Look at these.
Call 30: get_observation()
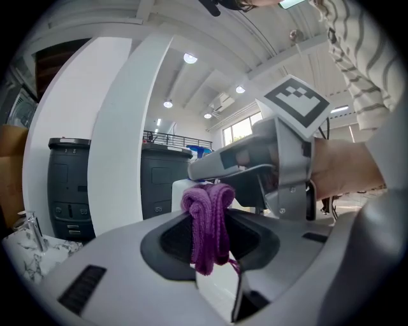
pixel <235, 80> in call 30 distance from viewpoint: 132.3 centimeters
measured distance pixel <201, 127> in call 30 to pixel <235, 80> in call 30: 575.3 centimeters
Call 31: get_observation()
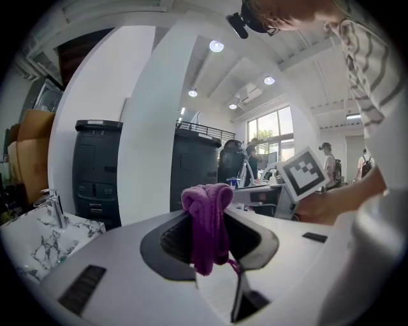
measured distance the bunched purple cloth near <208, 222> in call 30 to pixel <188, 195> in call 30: 3.1 centimeters
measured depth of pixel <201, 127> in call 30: 690.0 centimeters
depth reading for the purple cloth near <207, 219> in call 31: 8.4 centimeters
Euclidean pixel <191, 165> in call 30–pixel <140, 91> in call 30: 53.0 centimeters
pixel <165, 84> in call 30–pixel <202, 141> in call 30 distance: 444.7 centimeters
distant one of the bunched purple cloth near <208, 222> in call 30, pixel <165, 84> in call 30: pixel <165, 84> in call 30
